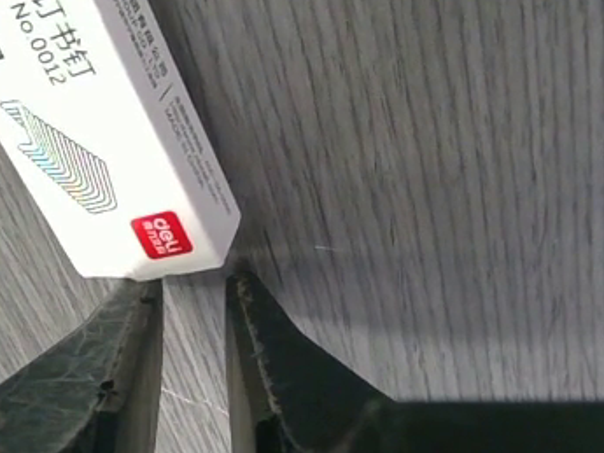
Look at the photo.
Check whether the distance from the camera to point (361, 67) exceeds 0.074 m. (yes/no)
Yes.
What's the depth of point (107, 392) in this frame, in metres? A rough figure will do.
0.08 m.
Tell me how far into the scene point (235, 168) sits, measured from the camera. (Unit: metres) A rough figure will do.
0.13 m.
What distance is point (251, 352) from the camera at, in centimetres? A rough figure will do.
10 cm.
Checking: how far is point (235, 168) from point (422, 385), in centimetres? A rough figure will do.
6 cm.
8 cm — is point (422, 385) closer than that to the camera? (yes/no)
No.
